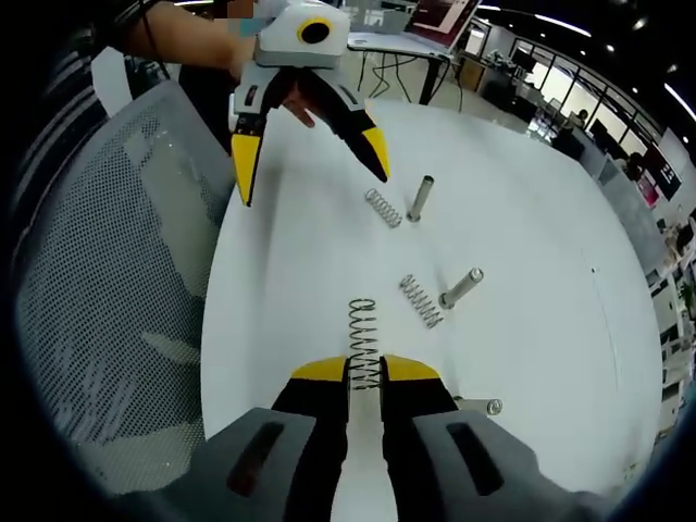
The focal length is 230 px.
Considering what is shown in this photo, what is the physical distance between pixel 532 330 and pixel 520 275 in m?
0.07

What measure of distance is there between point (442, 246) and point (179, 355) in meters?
0.29

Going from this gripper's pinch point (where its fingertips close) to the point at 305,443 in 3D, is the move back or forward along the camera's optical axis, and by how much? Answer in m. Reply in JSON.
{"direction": "back", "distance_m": 0.082}

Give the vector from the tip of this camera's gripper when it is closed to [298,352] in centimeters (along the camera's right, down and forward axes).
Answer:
(-5.0, 1.3, 4.1)

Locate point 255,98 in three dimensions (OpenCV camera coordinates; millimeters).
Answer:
(-75, -117, 127)

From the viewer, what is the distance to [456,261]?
9.01 inches

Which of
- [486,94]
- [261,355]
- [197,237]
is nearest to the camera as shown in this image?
[261,355]

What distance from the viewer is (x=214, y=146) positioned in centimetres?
23.4

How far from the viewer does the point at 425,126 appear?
402 millimetres

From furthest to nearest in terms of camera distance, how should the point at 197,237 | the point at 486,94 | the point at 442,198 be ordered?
the point at 486,94 → the point at 442,198 → the point at 197,237

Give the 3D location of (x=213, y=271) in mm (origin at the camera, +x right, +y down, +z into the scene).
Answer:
(-140, 14, 194)

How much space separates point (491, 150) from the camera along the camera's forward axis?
15.63 inches

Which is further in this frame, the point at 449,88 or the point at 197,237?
the point at 449,88

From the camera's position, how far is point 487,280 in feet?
0.72

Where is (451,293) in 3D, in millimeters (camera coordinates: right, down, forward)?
(82, 31, 186)

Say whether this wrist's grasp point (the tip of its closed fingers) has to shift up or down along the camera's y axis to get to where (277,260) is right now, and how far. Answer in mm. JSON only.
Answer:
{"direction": "up", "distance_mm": 59}

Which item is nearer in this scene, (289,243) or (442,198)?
(289,243)

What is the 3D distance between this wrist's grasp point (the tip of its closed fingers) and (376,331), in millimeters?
59

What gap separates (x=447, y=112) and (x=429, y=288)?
51.7 centimetres

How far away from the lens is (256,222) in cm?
22.9

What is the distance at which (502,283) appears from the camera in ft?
0.72

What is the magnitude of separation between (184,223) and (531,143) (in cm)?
87.4

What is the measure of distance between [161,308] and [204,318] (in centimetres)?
4.6

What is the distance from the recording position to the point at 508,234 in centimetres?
26.3

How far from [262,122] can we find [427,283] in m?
0.20

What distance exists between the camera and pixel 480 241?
0.815 feet

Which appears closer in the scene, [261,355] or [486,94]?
[261,355]
